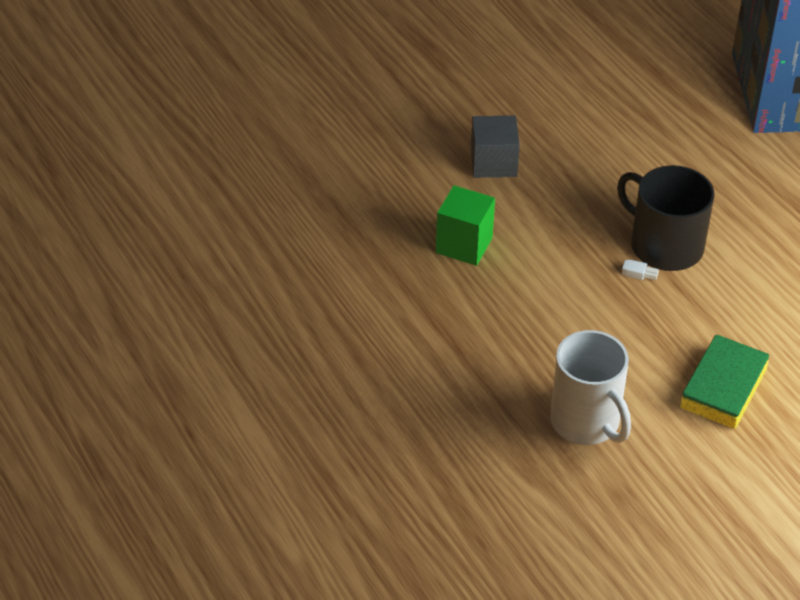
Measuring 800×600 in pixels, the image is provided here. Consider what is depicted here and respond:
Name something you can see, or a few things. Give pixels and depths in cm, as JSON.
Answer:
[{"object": "plug", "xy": [638, 270], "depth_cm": 217.3}]

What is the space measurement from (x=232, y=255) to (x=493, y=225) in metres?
0.316

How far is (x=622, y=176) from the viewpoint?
220.4 cm

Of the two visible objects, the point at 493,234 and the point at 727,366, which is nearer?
the point at 727,366

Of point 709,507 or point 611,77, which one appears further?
point 611,77

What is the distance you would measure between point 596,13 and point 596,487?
2.639 feet

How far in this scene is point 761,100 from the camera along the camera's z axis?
2317mm

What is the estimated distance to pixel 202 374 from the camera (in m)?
2.076

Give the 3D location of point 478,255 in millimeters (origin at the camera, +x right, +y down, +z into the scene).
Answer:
(92, -52, 2186)

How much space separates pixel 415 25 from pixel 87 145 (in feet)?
1.571

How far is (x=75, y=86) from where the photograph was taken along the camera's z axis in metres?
2.408

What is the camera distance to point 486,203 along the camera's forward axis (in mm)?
2170

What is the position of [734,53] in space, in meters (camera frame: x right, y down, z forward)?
(0.441, -0.325, 2.448)

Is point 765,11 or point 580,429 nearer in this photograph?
point 580,429

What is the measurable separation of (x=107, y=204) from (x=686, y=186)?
698mm

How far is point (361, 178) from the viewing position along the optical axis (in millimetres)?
2295

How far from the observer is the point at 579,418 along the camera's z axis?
1.983 metres

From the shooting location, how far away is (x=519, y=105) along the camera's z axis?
239.0 cm
